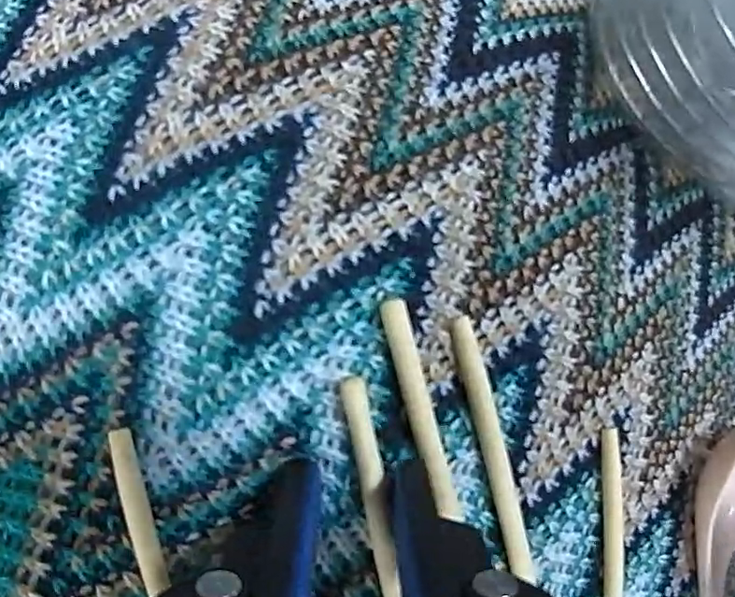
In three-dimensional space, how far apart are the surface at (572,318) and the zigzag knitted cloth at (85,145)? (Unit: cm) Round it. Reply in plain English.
Measured in 3D, the distance from the surface at (572,318) to the zigzag knitted cloth at (85,145) is 13 centimeters.
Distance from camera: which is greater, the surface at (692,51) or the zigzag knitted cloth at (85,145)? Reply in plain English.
Of the surface at (692,51) and the zigzag knitted cloth at (85,145), the one farther from the camera is the surface at (692,51).
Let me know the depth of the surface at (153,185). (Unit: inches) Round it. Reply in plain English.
The surface at (153,185) sits 4 inches from the camera.
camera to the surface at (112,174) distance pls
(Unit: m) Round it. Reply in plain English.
The distance between the lens and the surface at (112,174) is 0.11 meters.
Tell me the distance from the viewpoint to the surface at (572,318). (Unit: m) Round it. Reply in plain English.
The surface at (572,318) appears at a camera distance of 0.15 meters.
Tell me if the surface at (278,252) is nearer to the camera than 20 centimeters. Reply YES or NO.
YES.
